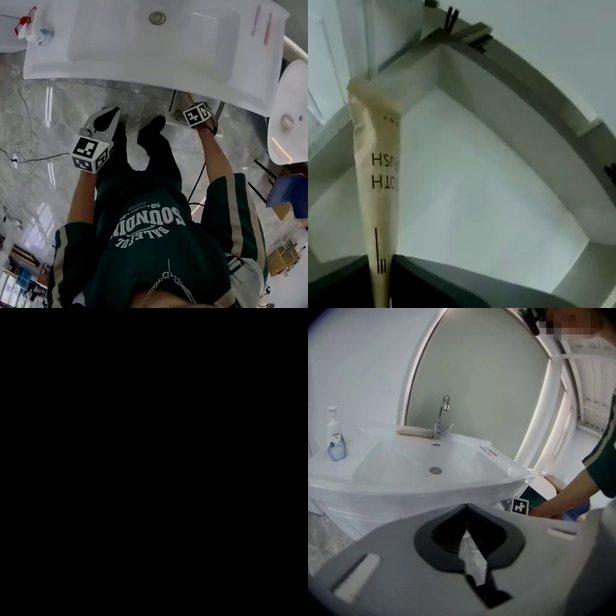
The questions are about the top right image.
pixel 392,79 distance from lens:
4 in
pixel 373,118 distance from viewpoint:
4 in
lens-to-slim tan paper packet near 376,173 distance:
3 in
far object pixel 420,101 vs pixel 340,56:
pixel 420,101
pixel 355,217 depth from viewpoint:
5 in
pixel 438,209 range from camera:
6 in
range to pixel 416,248:
5 in
3D distance between pixel 392,79 and the slim tan paper packet near 376,173:
3 in
